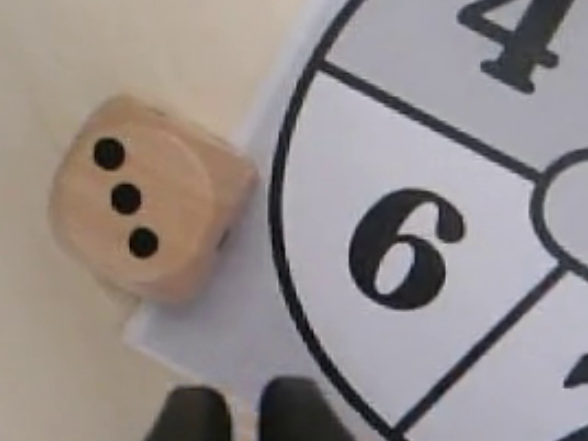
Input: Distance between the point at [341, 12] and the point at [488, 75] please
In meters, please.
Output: 0.030
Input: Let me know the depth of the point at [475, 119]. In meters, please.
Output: 0.207
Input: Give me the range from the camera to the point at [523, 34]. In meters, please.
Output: 0.206
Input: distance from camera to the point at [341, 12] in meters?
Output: 0.208
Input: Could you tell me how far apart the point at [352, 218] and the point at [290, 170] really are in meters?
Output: 0.015
